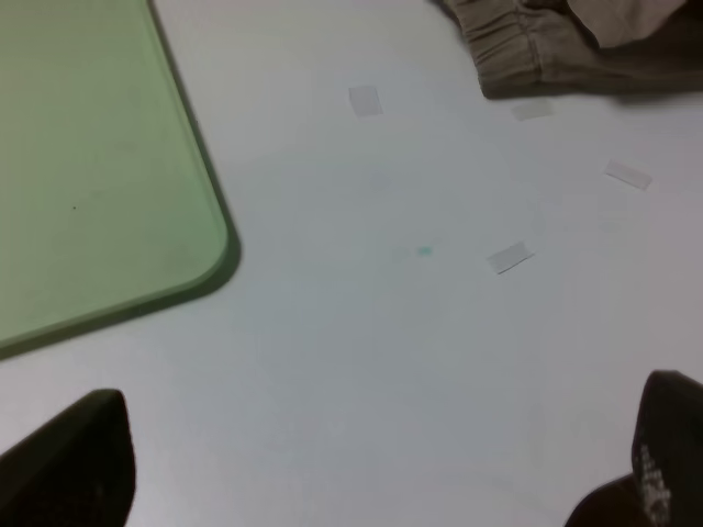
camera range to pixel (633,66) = 18in
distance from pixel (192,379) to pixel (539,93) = 12in
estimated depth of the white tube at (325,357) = white tube not found
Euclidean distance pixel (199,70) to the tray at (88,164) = 4in
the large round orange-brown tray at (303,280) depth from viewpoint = no large round orange-brown tray in this image
